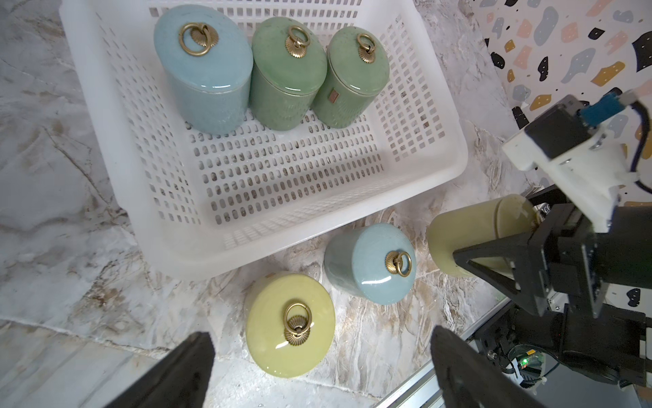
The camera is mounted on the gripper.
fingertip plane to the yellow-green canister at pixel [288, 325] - 6.2 centimetres.
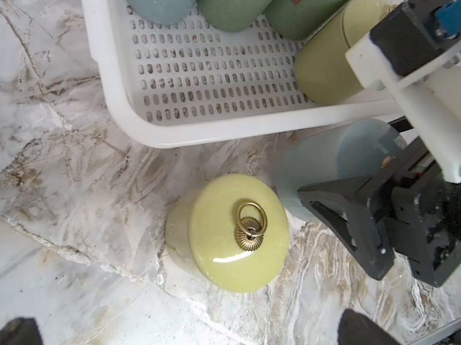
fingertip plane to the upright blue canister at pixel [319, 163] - 15.6 centimetres.
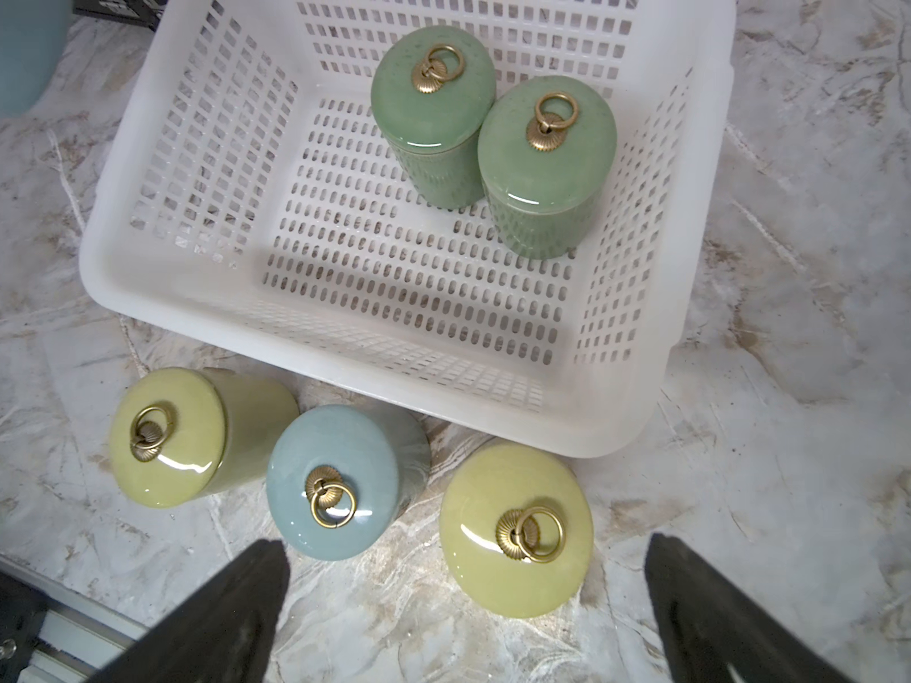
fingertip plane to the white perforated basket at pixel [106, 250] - 17.0 centimetres.
